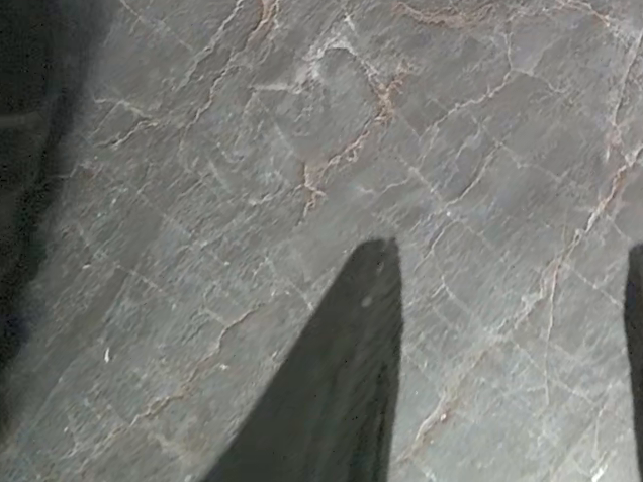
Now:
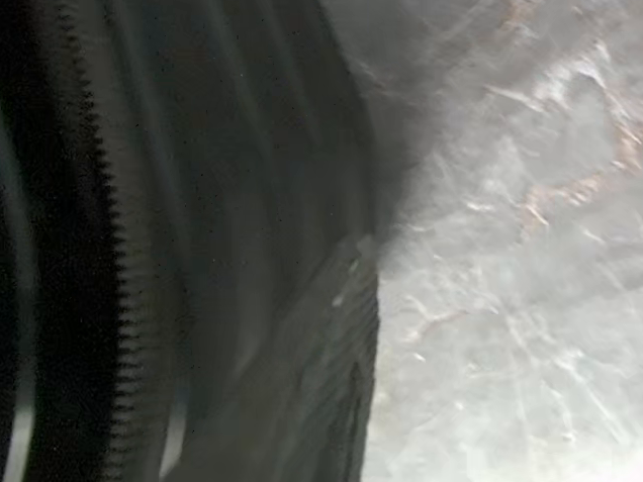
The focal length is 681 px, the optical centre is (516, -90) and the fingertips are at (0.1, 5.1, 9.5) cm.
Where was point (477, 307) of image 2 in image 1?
[272, 296]
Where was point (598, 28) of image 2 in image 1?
[342, 4]
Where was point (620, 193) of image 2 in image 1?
[384, 144]
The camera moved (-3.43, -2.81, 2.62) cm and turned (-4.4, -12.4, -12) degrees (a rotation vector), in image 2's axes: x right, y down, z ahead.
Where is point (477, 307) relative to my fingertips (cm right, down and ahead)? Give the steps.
Match in image 1: (272, 296)
Lens distortion: small
Corrected for the turn = (272, 296) rotated by (4.4, 12.4, 12) degrees = (372, 171)
Parallax in y = 171 - 307 = -136 px
Pixels from centre = 171 - (-90) = 261 px
Depth = (focal length * move down - pixels from centre * move ahead) / parallax = (681 * (-2.81) - 261 * 2.62) / (-136) = (-1913.61 - 683.82) / (-136) = -2597.43 / (-136) = 19.1 cm
Right of the camera ~ -1.1 cm
Down from the camera ~ 10.5 cm
Offset = (right, down, depth) - fingertips = (-1.1, 10.5, 19.1) - (0.1, 5.1, 9.5) = (-1.2, 5.4, 9.6) cm
Between the fingers? no
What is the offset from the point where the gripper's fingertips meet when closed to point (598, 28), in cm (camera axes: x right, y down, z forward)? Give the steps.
Match in image 1: (342, 4)
Lens distortion: small
Corrected for the turn = (342, 4) rotated by (4.4, 12.4, 12) degrees = (483, -72)
Parallax in x = 483 - 598 = -115 px
Pixels from centre = 483 - 516 = -33 px
Depth = (focal length * move right - pixels from centre * move ahead) / parallax = (681 * (-3.43) - (-33) * 2.62) / (-115) = (-2335.83 - (-86.46)) / (-115) = -2249.37 / (-115) = 19.6 cm
Right of the camera ~ 2.4 cm
Down from the camera ~ 3.2 cm
Offset = (right, down, depth) - fingertips = (2.4, 3.2, 19.6) - (0.1, 5.1, 9.5) = (2.3, -1.9, 10.1) cm
Between the fingers? no
